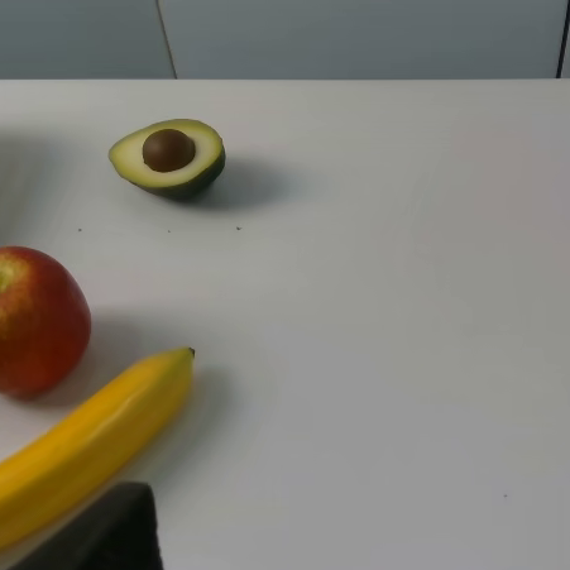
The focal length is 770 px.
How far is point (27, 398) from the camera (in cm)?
45.4
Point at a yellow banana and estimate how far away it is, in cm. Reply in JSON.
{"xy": [73, 448], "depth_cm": 39.4}
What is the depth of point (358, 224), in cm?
54.9
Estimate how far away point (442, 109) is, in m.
0.639
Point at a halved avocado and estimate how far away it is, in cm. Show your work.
Location: (168, 156)
Edge pixels: (128, 180), (220, 138)
Size in the image = sqrt((220 - 128)^2 + (180 - 138)^2) = 101 px
Actual size: about 7.2 cm
Distance from the camera = focal length * actual size / size in the image = 770 * 7.2 / 101 = 54.9 cm
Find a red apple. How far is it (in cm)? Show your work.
Location: (22, 320)
Edge pixels: (28, 248), (28, 397)
Size in the image = 397 - 248 = 149 px
Actual size: about 8.5 cm
Distance from the camera = focal length * actual size / size in the image = 770 * 8.5 / 149 = 43.9 cm
